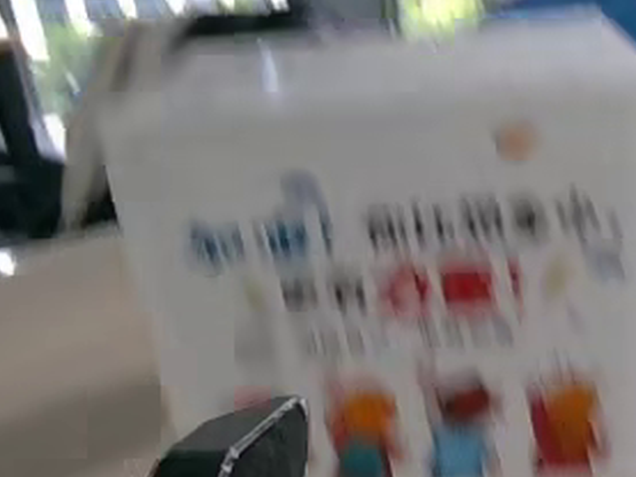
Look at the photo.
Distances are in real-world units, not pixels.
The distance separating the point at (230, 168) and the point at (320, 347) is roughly 6.0 cm.
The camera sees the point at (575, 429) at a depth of 27.6 cm.
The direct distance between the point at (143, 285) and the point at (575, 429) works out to 14.2 cm.
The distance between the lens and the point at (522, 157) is 26.0 cm.
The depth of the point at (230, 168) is 27.4 cm.
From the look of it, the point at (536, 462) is 28.0 cm from the camera.
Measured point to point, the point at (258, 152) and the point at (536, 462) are 12.9 cm apart.
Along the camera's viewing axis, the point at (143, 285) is 28.7 cm out.
